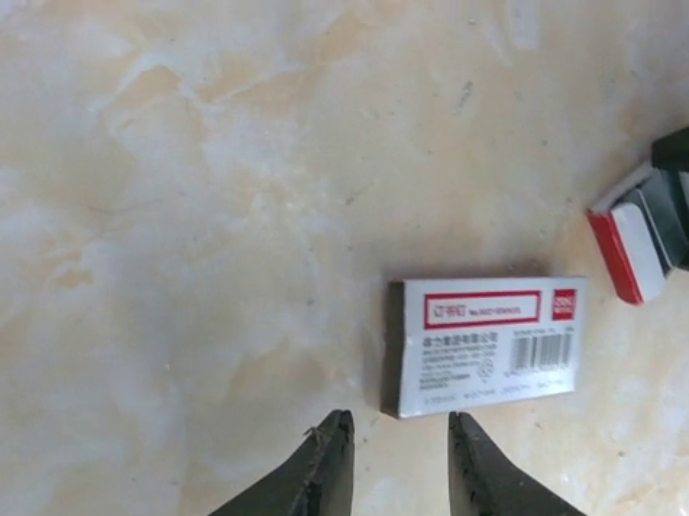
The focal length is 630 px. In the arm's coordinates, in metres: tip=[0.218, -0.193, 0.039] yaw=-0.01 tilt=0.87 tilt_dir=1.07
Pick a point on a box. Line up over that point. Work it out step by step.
Box: pixel (485, 333)
Where the gripper would land: (345, 403)
Error right in the image ≈ 0.041 m
Error up in the image ≈ 0.019 m
Image right, in the arm's axes = (cos(yaw), sin(yaw)) = (cos(-0.01), sin(-0.01)) = (1.000, -0.010)
Image up, in the arm's axes = (-sin(yaw), cos(yaw)) = (0.010, 1.000)
Move = error right * image right + error up * image up = 0.041 * (1.000, -0.010) + 0.019 * (0.010, 1.000) = (0.041, 0.019) m
New position = tip + move = (0.218, -0.193) + (0.041, 0.019) = (0.259, -0.174) m
Length of the move = sqrt(0.041^2 + 0.019^2) = 0.045 m
Lined up already (within 0.02 m)? 0.045 >= 0.02, so no
